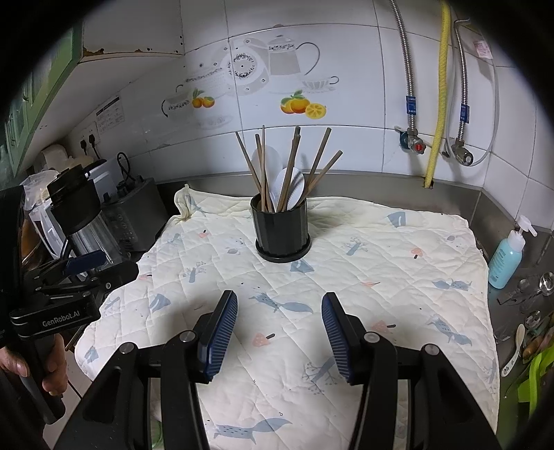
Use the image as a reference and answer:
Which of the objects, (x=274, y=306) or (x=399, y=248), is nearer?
(x=274, y=306)

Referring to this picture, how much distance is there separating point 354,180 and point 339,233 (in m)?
0.130

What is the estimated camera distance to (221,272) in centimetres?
40.5

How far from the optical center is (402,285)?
0.322m

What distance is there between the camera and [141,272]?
421 mm

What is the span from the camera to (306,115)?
41.0 centimetres

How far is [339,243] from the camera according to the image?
43.3 cm

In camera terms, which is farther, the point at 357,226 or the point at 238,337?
the point at 357,226

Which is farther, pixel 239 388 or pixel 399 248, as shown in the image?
pixel 399 248

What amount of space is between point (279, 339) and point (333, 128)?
0.430 metres

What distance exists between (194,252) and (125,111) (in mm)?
525

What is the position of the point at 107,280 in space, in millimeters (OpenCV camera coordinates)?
(-141, 34, 131)

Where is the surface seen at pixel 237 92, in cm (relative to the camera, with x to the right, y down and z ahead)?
(-9.6, -33.8, 40.1)

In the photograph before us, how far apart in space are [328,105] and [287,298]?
1.310 ft

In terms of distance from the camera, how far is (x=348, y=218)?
18.78 inches

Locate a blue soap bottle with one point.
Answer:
(509,258)

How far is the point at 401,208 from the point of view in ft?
1.512

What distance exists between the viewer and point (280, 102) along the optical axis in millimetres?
402
